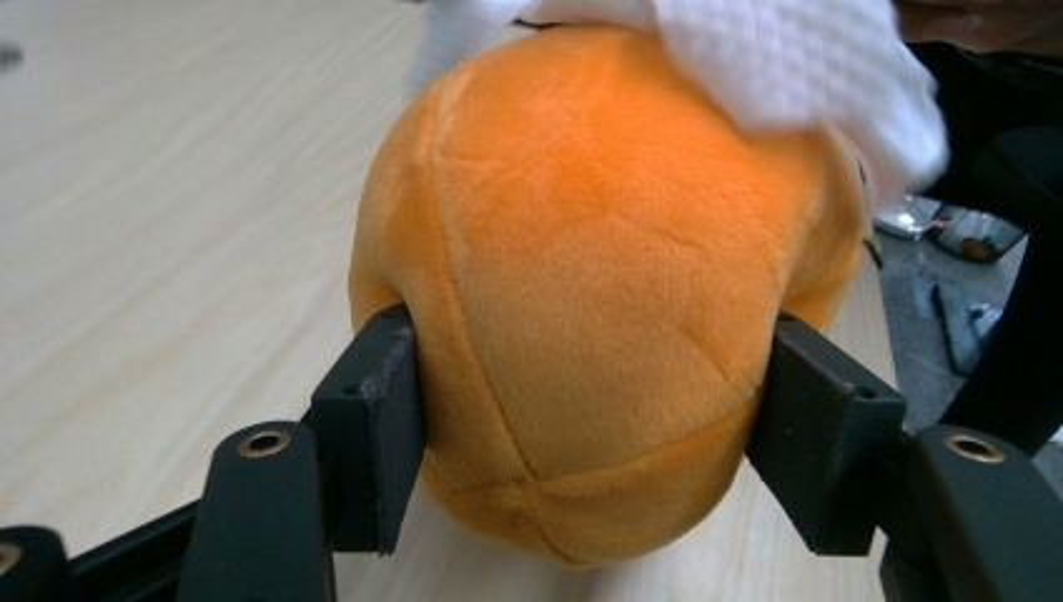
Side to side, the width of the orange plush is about 2.8 inches.
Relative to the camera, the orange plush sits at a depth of 3.0 inches.
